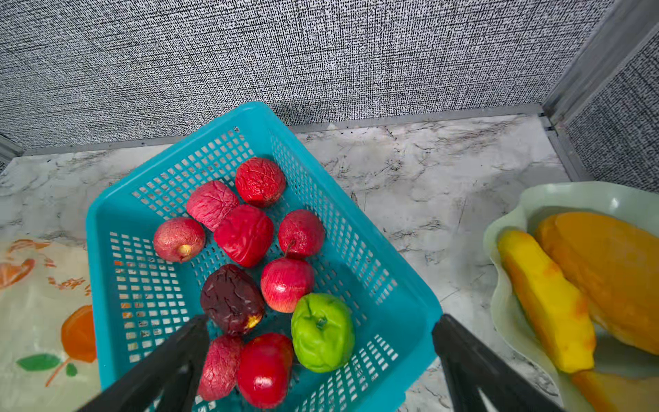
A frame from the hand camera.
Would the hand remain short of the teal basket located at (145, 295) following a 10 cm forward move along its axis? Yes.
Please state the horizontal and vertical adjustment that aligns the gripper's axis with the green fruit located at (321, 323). Left: 0.3 cm and down: 11.4 cm.
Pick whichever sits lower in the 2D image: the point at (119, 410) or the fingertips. The point at (119, 410).
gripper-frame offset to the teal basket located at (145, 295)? Left: 21.1 cm, down: 12.5 cm and forward: 13.3 cm.
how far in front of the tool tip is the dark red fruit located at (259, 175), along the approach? 25.2 cm.
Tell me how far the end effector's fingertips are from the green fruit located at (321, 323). 14.7 cm.
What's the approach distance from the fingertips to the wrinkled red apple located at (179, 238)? 19.3 cm.
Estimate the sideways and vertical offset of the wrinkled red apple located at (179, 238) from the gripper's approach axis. Left: 19.4 cm and down: 9.0 cm.
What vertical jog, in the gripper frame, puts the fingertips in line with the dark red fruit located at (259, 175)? Down: 2.9 cm.
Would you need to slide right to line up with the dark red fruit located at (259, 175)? No.
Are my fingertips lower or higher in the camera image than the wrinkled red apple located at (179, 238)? Lower.
